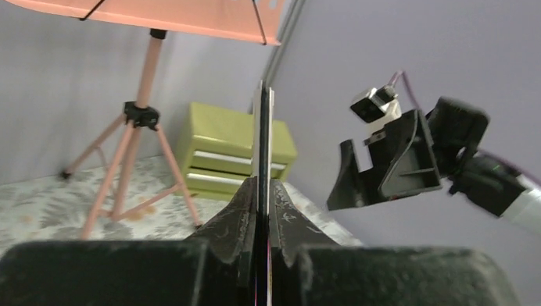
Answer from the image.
In the depth comparison of the spot at 486,38 and the spot at 239,44, the closer one is the spot at 486,38.
Taking depth into account, the spot at 239,44 and the spot at 435,42 are 0.504 m apart.
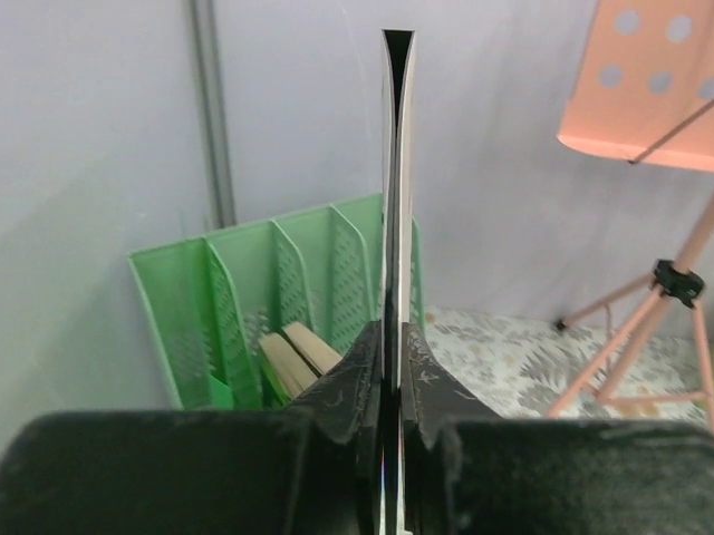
In the depth comparison of the spot at 679,511 and the spot at 276,37, the closer one is the spot at 679,511.
Taking depth into account, the spot at 618,258 and the spot at 599,154 are 0.430 m apart.
